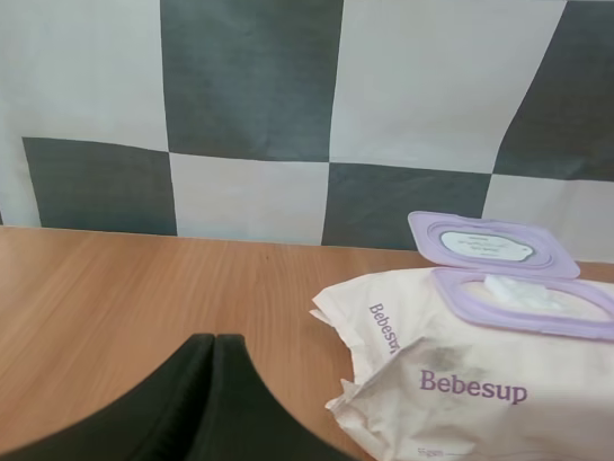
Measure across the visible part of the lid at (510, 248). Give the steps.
Actual span ≈ 11.1 cm
Edges: (413, 236), (569, 256)
Apparent span = √((569 - 413)² + (256 - 236)²) = 157 px
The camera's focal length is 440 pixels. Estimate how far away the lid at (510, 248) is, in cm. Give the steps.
Depth = focal length × actual span / apparent span = 440 × 11.1 / 157 = 31.1 cm
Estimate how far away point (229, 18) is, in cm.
36.6
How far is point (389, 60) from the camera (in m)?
0.365
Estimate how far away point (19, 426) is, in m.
0.256
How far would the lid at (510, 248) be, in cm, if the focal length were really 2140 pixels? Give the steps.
Depth = focal length × actual span / apparent span = 2140 × 11.1 / 157 = 151.3 cm
